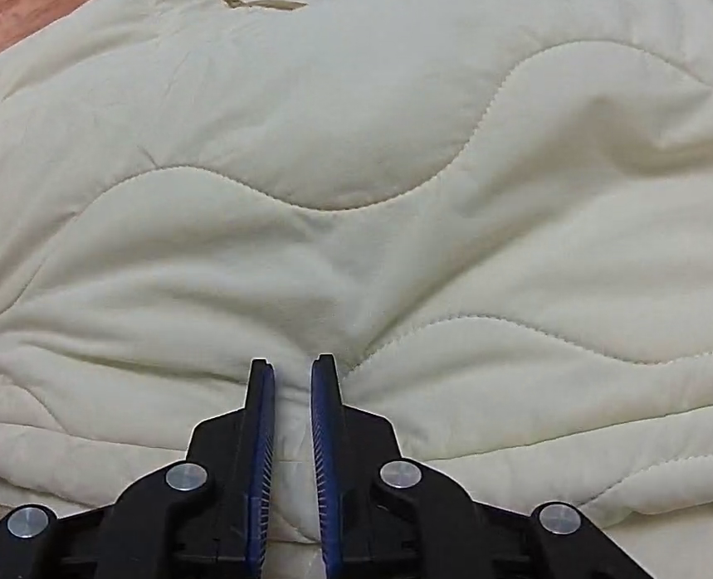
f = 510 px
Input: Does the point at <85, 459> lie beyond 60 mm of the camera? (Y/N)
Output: Y
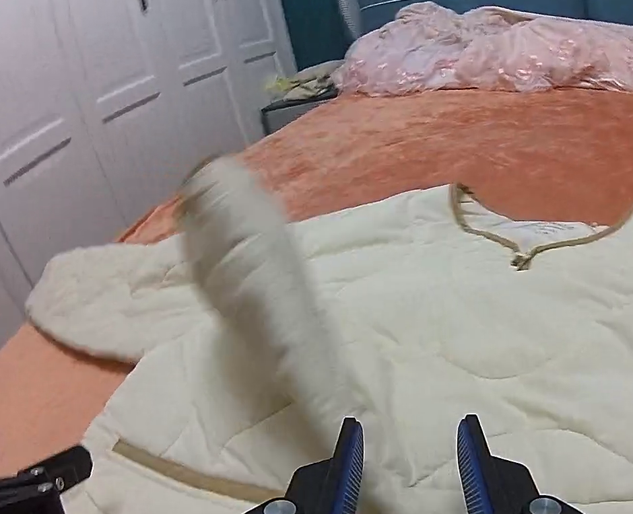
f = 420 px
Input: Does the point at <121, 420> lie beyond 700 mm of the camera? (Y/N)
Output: N
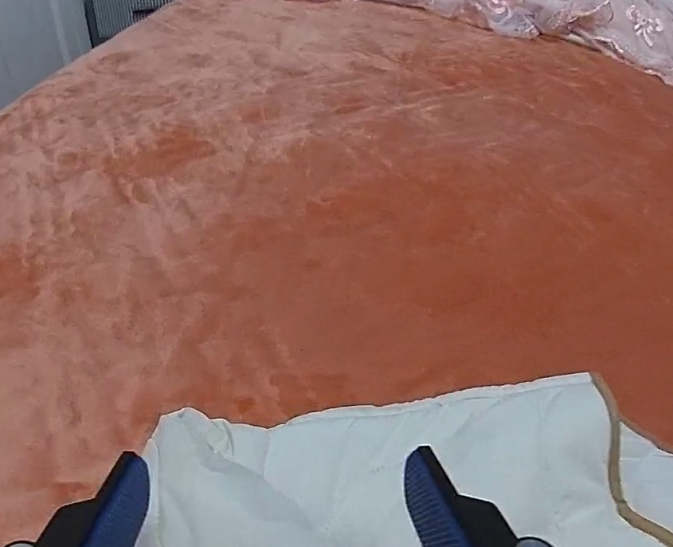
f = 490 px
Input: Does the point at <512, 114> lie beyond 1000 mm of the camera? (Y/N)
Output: N
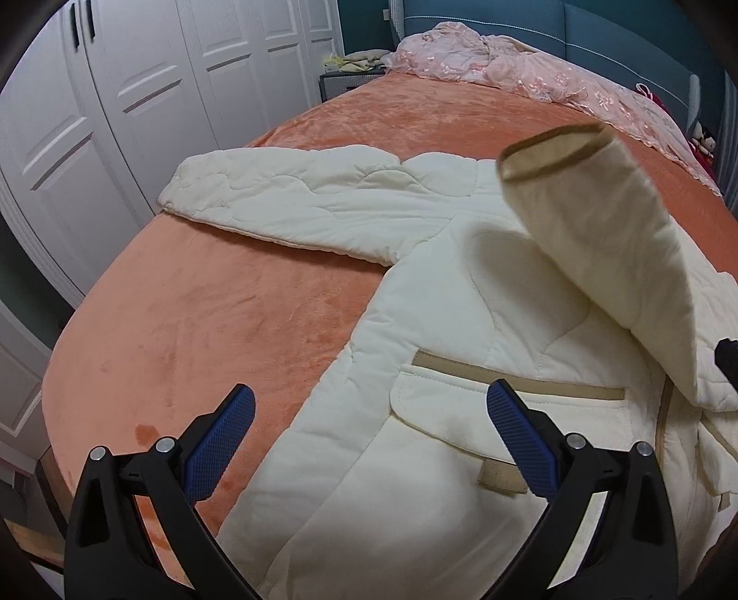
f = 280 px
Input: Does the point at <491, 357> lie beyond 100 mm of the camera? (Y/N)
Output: Y
